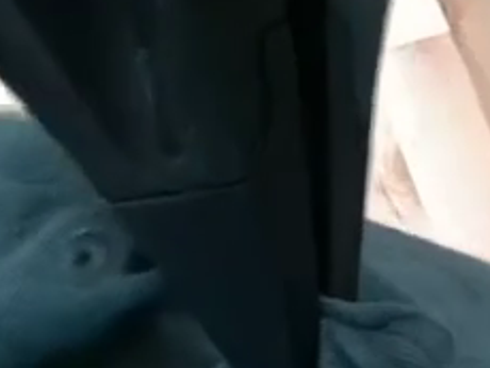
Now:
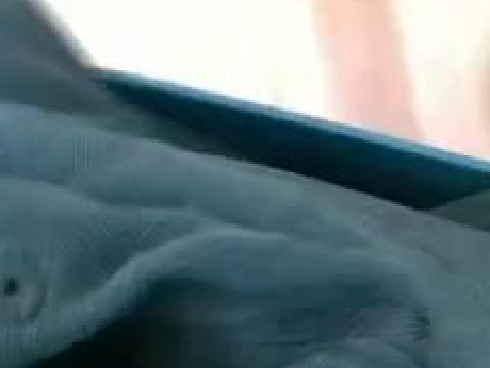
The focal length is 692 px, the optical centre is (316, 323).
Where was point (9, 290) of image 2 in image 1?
moved
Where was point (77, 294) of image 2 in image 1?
moved
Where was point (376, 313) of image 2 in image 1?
moved
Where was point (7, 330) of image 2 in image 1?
moved
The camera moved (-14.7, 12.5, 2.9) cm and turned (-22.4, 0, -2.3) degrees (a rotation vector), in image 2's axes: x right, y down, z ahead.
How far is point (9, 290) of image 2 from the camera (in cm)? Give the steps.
Same point in image 1: it moved, so can't triangulate
Depth by eye: about 10.6 cm
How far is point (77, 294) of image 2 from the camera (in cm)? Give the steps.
Same point in image 1: it moved, so can't triangulate
Depth by eye: about 10.5 cm
